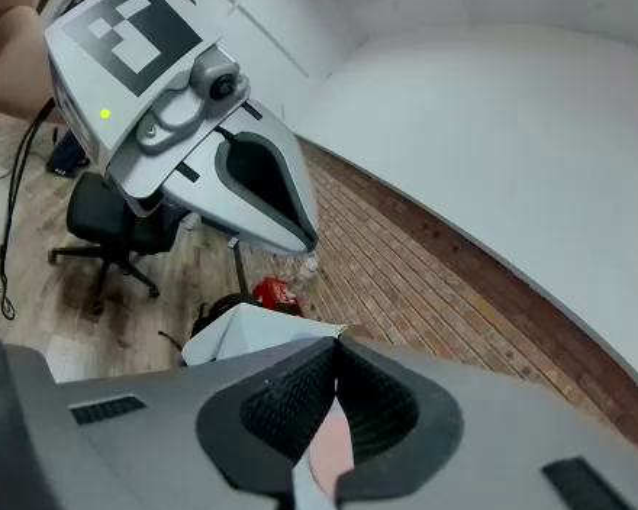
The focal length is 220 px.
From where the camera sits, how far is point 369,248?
1.28 meters

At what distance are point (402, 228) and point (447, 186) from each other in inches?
13.67

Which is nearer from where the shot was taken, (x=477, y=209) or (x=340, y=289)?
(x=477, y=209)

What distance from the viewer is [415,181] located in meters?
1.03

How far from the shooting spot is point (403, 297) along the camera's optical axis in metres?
1.03

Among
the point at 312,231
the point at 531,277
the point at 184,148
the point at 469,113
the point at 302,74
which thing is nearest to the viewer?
the point at 184,148

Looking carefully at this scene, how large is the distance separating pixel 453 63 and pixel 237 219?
6.478 ft

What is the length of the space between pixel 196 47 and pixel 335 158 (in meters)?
1.97

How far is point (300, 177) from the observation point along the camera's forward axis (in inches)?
6.00

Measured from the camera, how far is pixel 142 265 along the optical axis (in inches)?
57.54

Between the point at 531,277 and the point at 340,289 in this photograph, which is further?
the point at 340,289

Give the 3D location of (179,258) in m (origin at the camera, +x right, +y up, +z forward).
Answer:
(-1.249, -0.053, 1.811)

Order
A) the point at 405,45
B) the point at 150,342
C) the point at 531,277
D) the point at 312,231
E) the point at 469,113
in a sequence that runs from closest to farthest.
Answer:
1. the point at 312,231
2. the point at 531,277
3. the point at 469,113
4. the point at 150,342
5. the point at 405,45

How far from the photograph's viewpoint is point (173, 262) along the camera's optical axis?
173.0 cm

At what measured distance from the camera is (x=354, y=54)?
2331 millimetres

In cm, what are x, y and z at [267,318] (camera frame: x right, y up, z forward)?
(-18.4, -22.6, 77.5)

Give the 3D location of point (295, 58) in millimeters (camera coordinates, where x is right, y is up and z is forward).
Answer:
(-377, 2660, 2322)

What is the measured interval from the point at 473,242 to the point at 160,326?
5.982 feet

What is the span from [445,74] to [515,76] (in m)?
0.51

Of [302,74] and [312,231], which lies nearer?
[312,231]

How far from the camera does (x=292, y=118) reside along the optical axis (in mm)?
2691

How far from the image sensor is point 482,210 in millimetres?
754

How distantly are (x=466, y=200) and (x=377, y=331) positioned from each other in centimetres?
74.5
